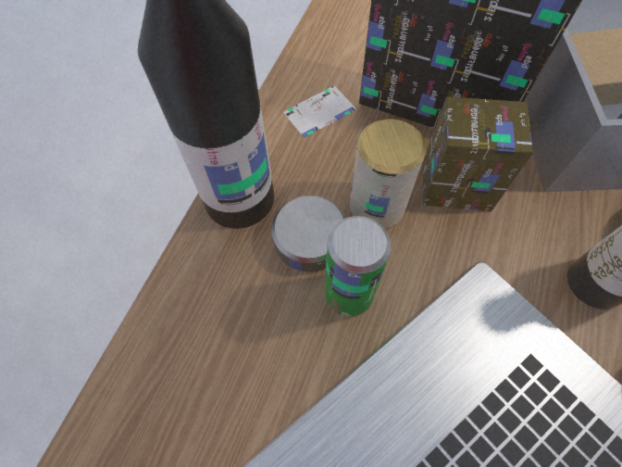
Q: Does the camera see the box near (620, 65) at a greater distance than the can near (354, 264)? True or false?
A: True.
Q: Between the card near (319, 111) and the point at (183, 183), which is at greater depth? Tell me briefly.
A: It would be the point at (183, 183).
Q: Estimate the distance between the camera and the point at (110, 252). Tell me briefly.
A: Looks like 55.7 in.
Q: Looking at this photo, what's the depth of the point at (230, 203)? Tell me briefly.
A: I'd say 18.8 in.
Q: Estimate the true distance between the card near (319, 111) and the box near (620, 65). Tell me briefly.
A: roughly 15.1 in
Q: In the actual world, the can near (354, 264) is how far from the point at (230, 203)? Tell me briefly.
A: About 7.0 in apart.
